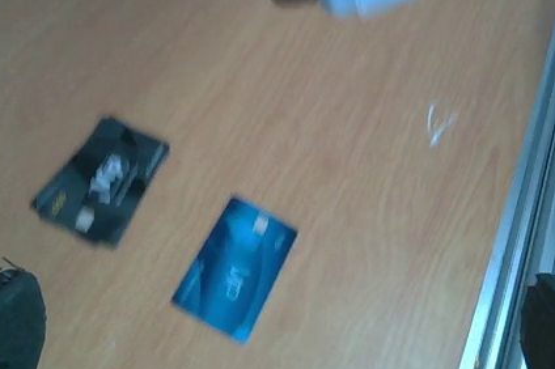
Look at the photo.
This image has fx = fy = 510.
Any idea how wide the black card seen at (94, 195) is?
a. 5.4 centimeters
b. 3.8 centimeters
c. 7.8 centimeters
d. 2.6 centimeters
a
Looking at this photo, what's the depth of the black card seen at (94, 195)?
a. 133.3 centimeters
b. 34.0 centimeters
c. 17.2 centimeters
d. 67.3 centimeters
b
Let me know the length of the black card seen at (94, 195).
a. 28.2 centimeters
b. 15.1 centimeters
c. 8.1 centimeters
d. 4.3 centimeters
c
